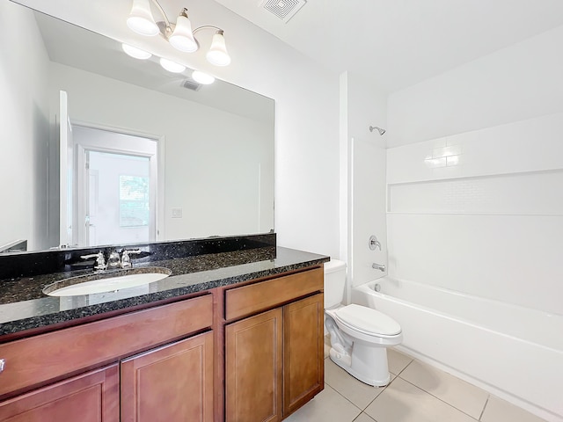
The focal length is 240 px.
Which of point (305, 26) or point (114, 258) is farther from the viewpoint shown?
point (305, 26)

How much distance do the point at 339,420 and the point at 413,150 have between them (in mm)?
2375

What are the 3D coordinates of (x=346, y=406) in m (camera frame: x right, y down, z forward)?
(0.39, 1.19, 1.47)

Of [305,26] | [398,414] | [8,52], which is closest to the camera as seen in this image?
[8,52]

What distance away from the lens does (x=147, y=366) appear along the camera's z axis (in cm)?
81

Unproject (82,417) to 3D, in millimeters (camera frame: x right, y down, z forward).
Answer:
(-579, 599, 704)

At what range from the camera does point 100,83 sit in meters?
1.22

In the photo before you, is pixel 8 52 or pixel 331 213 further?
pixel 331 213

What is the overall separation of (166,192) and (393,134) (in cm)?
248

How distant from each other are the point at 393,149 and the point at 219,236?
84.0 inches

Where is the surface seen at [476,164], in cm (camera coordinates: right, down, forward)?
(169, -40, 210)

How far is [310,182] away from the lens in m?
2.12

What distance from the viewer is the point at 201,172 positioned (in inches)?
61.7

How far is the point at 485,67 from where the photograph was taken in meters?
2.12

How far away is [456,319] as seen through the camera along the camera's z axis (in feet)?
5.66

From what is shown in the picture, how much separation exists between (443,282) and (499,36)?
6.88ft

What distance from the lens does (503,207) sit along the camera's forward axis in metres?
2.01

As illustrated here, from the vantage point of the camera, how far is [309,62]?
2119 mm

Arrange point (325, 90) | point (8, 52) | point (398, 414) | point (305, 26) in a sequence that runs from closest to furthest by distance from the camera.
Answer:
1. point (8, 52)
2. point (398, 414)
3. point (305, 26)
4. point (325, 90)

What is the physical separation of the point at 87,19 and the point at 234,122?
862 mm

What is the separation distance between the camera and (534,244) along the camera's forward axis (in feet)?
6.13

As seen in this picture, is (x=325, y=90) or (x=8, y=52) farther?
(x=325, y=90)

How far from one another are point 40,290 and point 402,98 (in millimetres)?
3227
